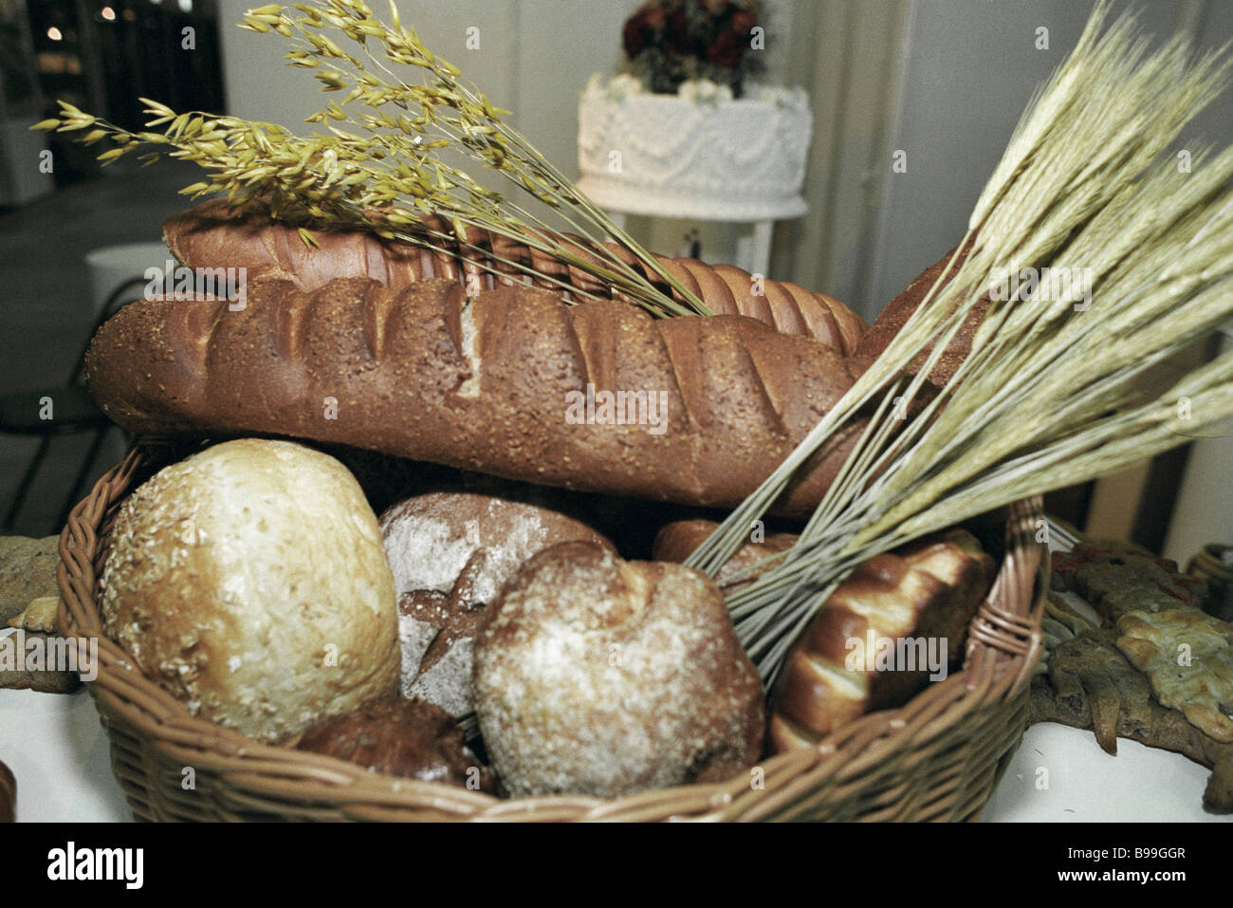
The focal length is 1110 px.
As seen in the photo, which lies farther from the camera: the wicker basket located at 800,781 or the scored bread crust located at 487,381? Use a full sentence.

When the wicker basket located at 800,781 and the scored bread crust located at 487,381 are compared by camera distance, the farther is the scored bread crust.

How much more remote from the camera is the spot at 790,17 than the spot at 252,631? [meters] Use a full sentence.

Relative to the spot at 252,631, the spot at 790,17 is further back by 1.130 meters.

how far away is the scored bread crust located at 487,381 from the tiered white cake located at 694,149
[meters] Use a full sentence.

distance from the tiered white cake located at 694,149 to the scored bread crust located at 487,381 is roughly 0.610 meters

What distance separates the dusted bread roll located at 254,587 from the camera? [meters] Use a full sentence.

The camera sees the dusted bread roll located at 254,587 at a depth of 0.548 meters.

Give the depth of the tiered white cake located at 694,149 relative to the camera. [meters] Use a full sentence.

In this image, the depth of the tiered white cake located at 694,149 is roughly 1.149 meters.

Please report the distance between the lens and the spot at 381,475. [meters] Use a full sentence.

From the viewpoint of this photo, the spot at 381,475 is 0.710 meters away.

